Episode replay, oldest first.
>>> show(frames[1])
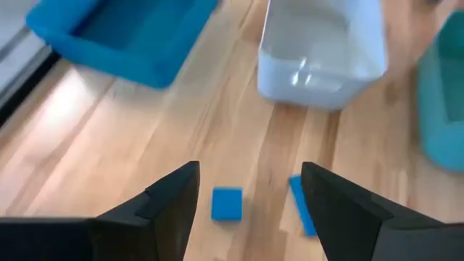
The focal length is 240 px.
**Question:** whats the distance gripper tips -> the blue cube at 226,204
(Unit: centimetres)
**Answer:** Right now, the blue cube at 226,204 is 14.3 cm from the gripper tips.

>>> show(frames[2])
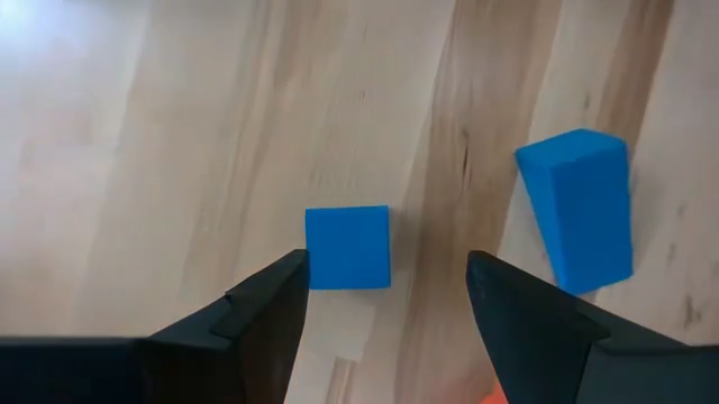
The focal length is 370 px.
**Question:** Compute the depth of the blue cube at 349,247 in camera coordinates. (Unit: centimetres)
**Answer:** In camera coordinates, the blue cube at 349,247 has a depth of 13.2 cm.

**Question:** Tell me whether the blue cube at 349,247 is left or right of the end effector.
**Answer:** Measured against the claw, the blue cube at 349,247 lies left.

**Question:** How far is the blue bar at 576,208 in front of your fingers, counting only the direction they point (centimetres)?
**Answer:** The forward offset of the blue bar at 576,208 from the gripper's fingertips along the approach axis is 3.4 cm.

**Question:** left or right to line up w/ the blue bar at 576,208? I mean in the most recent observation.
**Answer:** For alignment with the blue bar at 576,208, the direction of travel is right.

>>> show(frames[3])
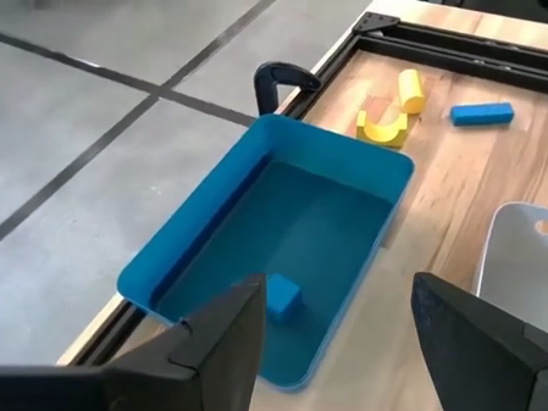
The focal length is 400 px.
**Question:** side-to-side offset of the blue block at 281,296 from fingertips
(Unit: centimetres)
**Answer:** The arm's lateral step to align the jaws with the blue block at 281,296 is 3.7 cm to the left.

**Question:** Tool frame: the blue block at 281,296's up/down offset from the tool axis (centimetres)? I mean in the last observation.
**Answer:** In the gripper frame, the vertical correction needed to align with the blue block at 281,296 is 12.8 cm down.

